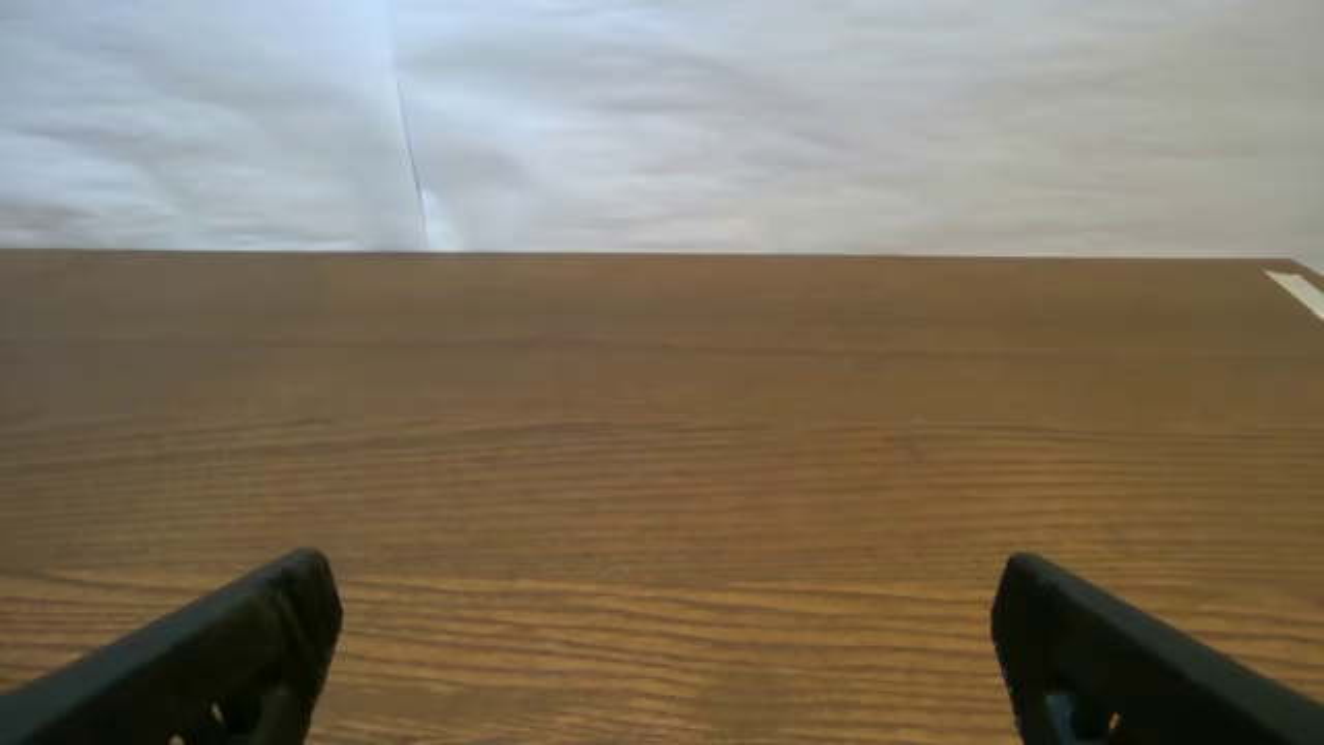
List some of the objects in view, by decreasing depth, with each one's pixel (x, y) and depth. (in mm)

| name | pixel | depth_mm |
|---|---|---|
| white paper sheet | [232, 123] | 578 |
| white tape strip | [1298, 286] | 567 |
| white paper sheet | [946, 127] | 557 |

